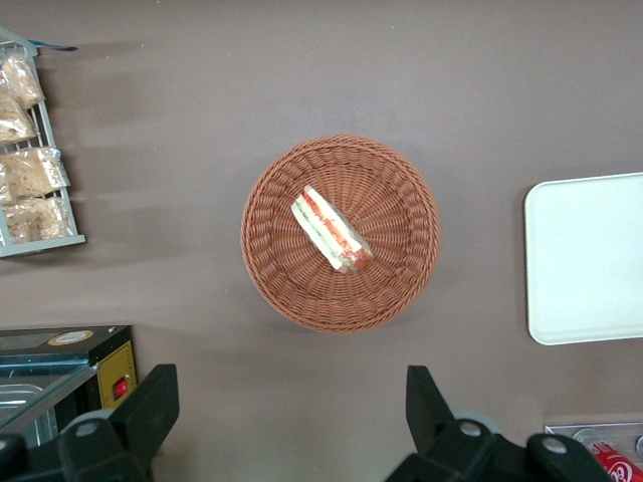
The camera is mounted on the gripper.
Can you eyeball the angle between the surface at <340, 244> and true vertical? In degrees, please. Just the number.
58

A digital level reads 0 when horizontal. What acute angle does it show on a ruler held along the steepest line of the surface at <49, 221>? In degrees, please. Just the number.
8

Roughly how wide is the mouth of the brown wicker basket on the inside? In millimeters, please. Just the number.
274

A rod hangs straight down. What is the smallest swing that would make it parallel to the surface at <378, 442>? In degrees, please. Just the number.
90

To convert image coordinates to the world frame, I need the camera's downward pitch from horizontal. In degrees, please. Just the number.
83

